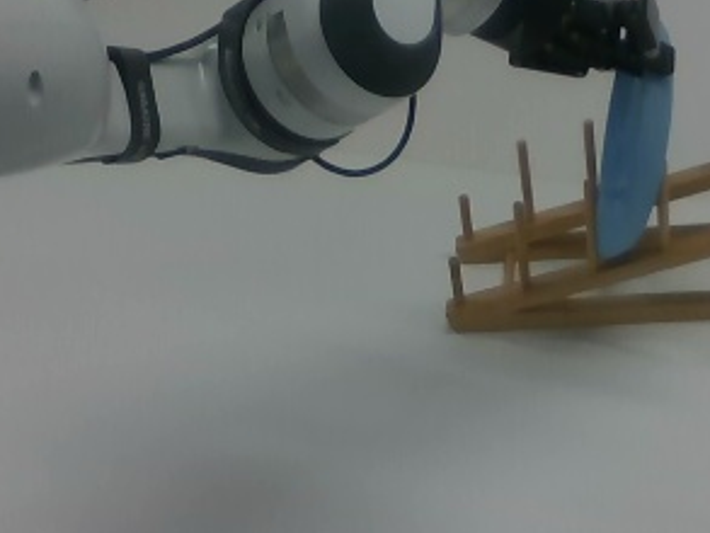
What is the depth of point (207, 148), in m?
0.899
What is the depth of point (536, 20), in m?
0.960
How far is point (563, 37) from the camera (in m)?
1.017
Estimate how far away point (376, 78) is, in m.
0.831
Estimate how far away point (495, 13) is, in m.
0.954
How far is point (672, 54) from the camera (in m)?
1.050
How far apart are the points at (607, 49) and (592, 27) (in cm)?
2.5
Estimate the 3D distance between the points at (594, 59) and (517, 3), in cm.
11.9
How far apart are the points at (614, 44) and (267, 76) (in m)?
0.274
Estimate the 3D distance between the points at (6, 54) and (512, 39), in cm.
40.1
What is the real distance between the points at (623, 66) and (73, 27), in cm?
48.1
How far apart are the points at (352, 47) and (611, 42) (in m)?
0.257
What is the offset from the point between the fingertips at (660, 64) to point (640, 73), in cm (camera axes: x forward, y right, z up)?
-0.5, -1.5, -0.8
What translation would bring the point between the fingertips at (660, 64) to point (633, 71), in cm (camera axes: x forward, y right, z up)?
-1.0, -2.1, -0.6
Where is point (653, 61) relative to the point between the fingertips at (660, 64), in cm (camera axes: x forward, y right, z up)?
-2.6, -1.0, -0.1
